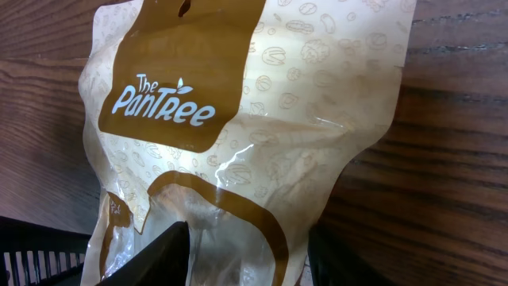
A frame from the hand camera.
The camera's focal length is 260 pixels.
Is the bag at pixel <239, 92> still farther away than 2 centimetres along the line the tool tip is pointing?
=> no
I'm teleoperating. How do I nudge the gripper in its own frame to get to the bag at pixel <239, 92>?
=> left 0.4 centimetres; up 5.2 centimetres; forward 0.8 centimetres
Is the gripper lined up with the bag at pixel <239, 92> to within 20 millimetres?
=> no
